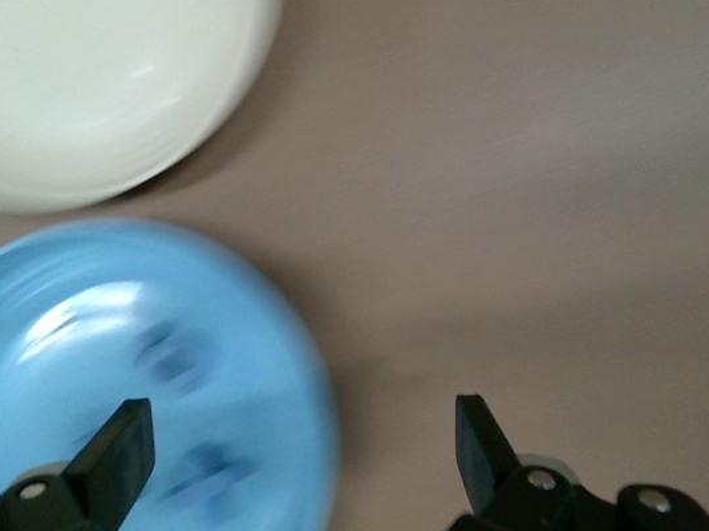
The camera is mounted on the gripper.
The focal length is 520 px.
Does the blue plate @ (32, 294) appear on the left or right relative to the tool tip? -> left
Does the cream plate @ (84, 43) appear on the left or right relative to the tool tip? -> left
Tell me whether the blue plate @ (32, 294) is above or below the gripper axis in the wrist view, and how far. -> up: 1.1 cm
how much further forward from fingertips to the cream plate @ (84, 43) -> 10.7 cm
